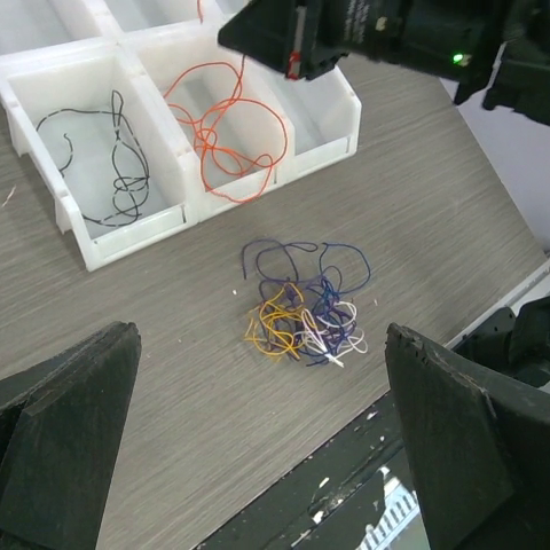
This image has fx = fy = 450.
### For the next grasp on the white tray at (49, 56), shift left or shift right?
Left.

